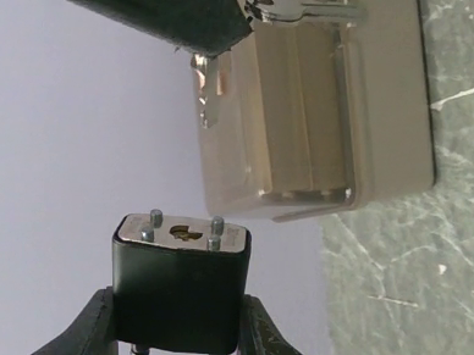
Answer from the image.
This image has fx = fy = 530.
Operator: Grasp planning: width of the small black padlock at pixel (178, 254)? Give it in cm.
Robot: 3.2 centimetres
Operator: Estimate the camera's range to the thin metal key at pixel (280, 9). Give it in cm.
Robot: 12.7 centimetres
